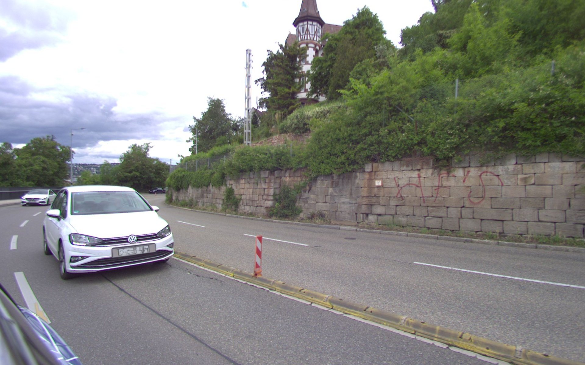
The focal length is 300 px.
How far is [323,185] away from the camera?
12355mm

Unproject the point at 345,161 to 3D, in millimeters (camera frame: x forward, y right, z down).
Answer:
(11603, 2192, -732)

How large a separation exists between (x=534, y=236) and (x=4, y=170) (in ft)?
166

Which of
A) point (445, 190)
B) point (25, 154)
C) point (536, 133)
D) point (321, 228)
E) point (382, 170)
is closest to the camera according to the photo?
point (536, 133)

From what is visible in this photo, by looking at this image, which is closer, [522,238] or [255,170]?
[522,238]

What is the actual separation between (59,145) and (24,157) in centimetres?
874

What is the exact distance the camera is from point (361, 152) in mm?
11292

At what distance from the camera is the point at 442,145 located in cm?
910

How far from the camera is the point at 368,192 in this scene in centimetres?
1084

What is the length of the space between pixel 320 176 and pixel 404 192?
3.63 m

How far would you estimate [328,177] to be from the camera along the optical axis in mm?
12167

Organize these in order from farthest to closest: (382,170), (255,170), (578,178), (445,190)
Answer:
1. (255,170)
2. (382,170)
3. (445,190)
4. (578,178)

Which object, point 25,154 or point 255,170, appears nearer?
point 255,170

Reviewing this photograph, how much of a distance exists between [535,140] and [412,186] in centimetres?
329

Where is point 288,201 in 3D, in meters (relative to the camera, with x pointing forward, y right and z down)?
(13.76, 0.00, 0.86)

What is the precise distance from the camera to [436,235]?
8837 millimetres

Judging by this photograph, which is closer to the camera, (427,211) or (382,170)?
(427,211)

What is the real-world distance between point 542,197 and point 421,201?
293 centimetres

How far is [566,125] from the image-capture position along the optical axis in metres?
7.35

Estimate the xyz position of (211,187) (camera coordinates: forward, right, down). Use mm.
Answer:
(20255, -5085, 409)

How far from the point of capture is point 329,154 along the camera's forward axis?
39.2ft

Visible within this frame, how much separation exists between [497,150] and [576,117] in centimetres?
171

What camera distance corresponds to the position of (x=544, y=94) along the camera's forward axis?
759 cm
